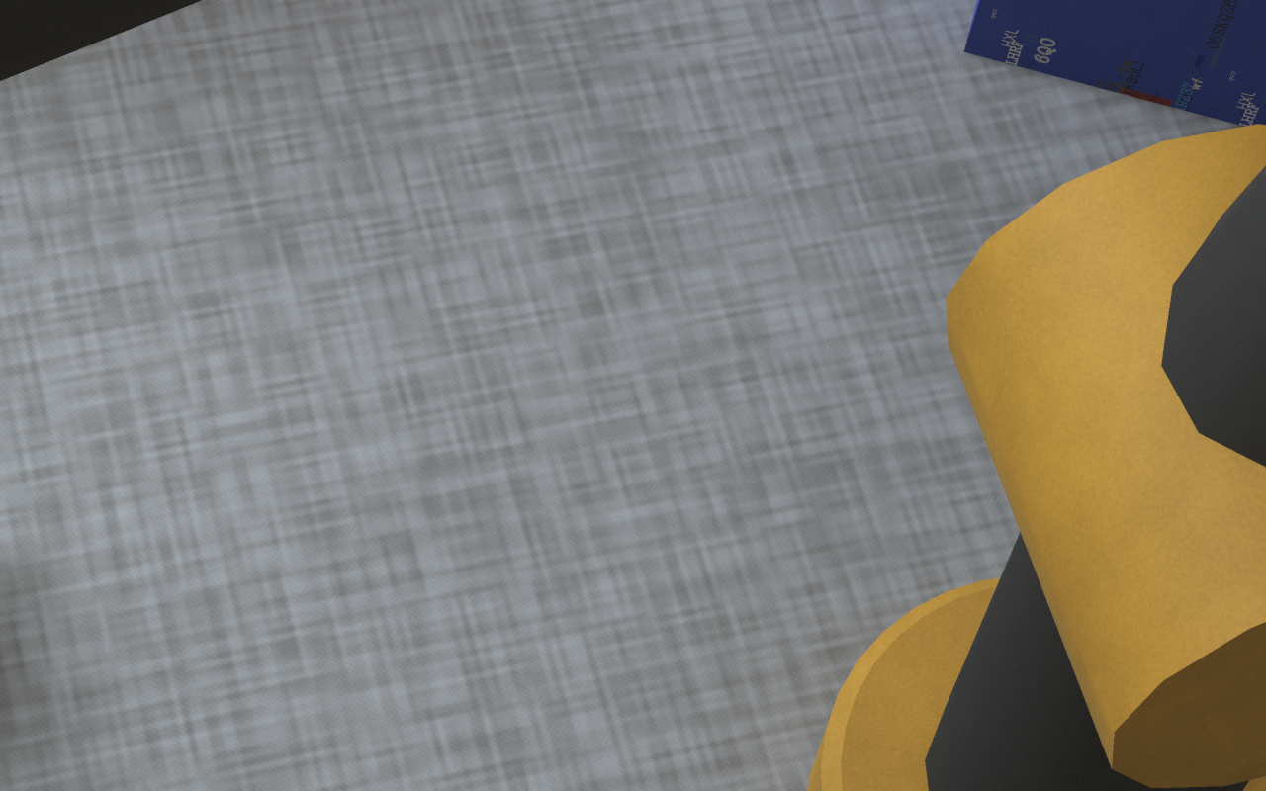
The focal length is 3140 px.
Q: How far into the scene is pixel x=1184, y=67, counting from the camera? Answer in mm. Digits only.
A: 842
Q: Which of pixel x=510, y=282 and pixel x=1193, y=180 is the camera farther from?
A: pixel x=510, y=282
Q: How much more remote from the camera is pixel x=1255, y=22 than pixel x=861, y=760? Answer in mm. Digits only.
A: 108
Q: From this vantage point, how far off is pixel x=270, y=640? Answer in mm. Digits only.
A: 751
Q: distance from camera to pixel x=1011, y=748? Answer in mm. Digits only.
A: 649
